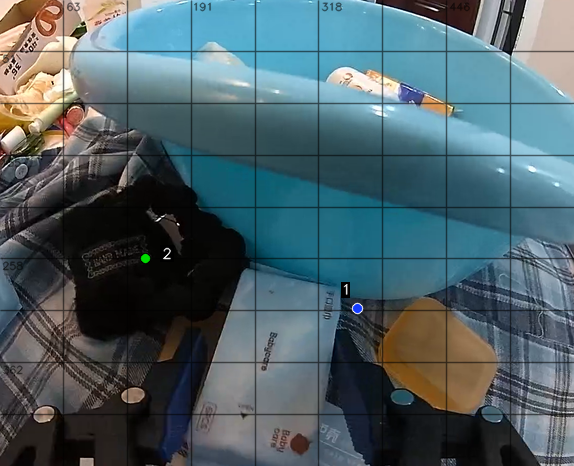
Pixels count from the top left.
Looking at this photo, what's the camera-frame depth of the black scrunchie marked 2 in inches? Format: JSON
{"answer_in": 5.0}
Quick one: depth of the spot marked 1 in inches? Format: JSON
{"answer_in": 6.0}
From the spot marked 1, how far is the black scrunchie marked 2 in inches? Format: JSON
{"answer_in": 4.1}
